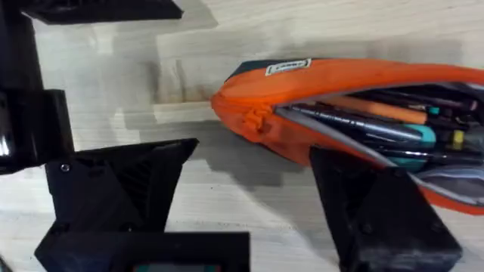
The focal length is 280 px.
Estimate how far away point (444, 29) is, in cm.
23.3
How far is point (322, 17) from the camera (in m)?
0.254
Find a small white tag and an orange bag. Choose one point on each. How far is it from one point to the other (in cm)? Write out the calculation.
Small white tag: pixel (301, 63), depth ≈ 22.5 cm
Orange bag: pixel (269, 83), depth ≈ 21.0 cm
Difference across the image ≈ 3.3 cm
Depth difference = 22.5 - 21.0 = 1.5 cm
Distance = sqrt(difference across the image^2 + depth difference^2) = sqrt(3.3^2 + 1.5^2) = 3.6 cm
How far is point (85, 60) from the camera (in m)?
0.321
